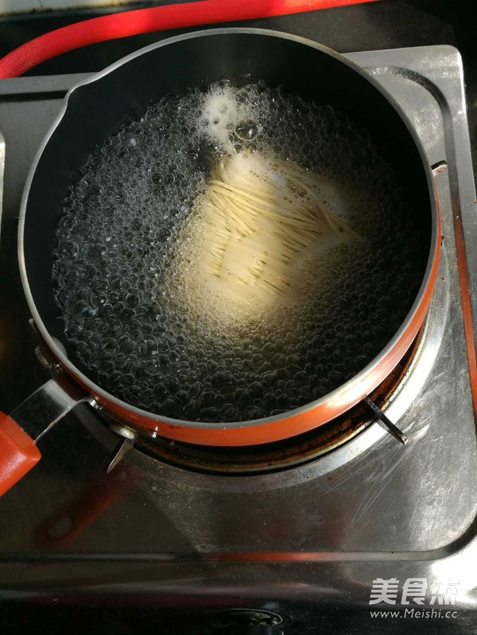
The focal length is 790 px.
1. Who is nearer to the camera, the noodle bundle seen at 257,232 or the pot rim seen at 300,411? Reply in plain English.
Comparing how far the noodle bundle seen at 257,232 and the pot rim seen at 300,411 are from the camera, the nearer is the pot rim.
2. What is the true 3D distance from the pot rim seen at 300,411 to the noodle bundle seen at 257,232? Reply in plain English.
The 3D distance between the pot rim seen at 300,411 and the noodle bundle seen at 257,232 comes to 5.1in.
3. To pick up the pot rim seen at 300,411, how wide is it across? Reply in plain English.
For the pot rim seen at 300,411, the width is 6.5in.
